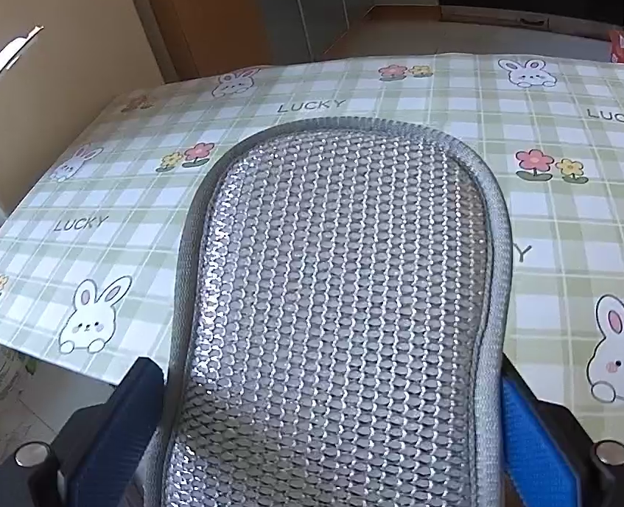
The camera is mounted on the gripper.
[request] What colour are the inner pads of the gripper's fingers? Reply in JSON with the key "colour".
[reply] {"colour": "blue"}
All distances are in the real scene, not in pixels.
[request] Based on this photo, what's the distance between the spot at pixel [475, 461] and the spot at pixel [331, 439]?
[reply] 1.3 inches.
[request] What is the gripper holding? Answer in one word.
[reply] Sponge
[request] Roughly how far is the floor seen at [46, 399] from the spot at pixel [204, 97] in the actual scene?
[reply] 32.4 inches.
[request] Quick one: depth of the spot at pixel [323, 11]?
[reply] 62.5 inches.
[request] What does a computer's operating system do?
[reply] It manages the computer's hardware and lets other programs run on it.
[request] how far away is the floor seen at [46, 399] from the camera in this shot
[reply] 37.3 inches.
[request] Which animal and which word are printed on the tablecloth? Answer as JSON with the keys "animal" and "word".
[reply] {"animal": "rabbit", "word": "LUCKY"}
